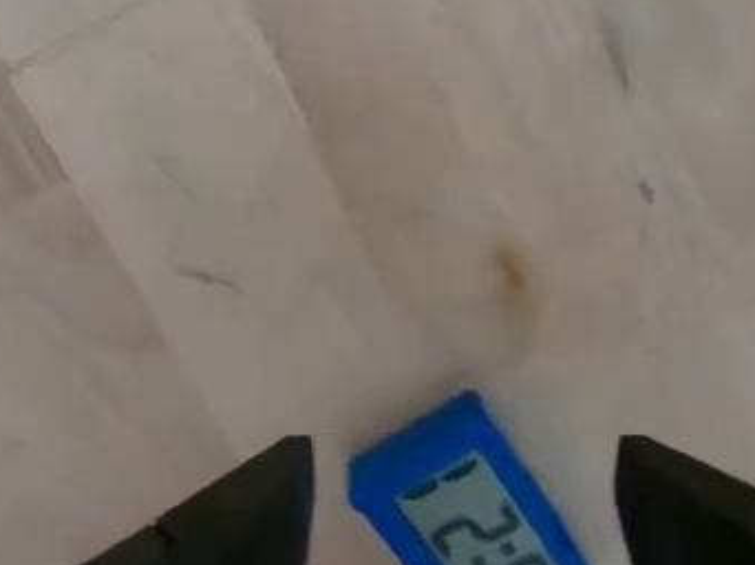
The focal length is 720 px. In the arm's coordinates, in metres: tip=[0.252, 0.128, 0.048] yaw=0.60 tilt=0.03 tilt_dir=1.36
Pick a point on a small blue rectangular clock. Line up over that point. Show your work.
Small blue rectangular clock: pixel (484, 537)
Where the gripper would land: (436, 345)
Offset right in the image ≈ 0.011 m
Offset up in the image ≈ -0.041 m
Image right, in the arm's axes = (cos(yaw), sin(yaw)) = (cos(0.60), sin(0.60)) = (0.825, 0.565)
Image up, in the arm's axes = (-sin(yaw), cos(yaw)) = (-0.565, 0.825)
Move = offset right * image right + offset up * image up = 0.011 * (0.825, 0.565) + (-0.041) * (-0.565, 0.825) = (0.032, -0.028) m
Target = tip + move = (0.252, 0.128) + (0.032, -0.028) = (0.284, 0.100) m
Length of the move = sqrt(0.032^2 + (-0.028)^2) = 0.043 m
Lined up to begin with (within 0.02 m)? 0.043 >= 0.02, so no
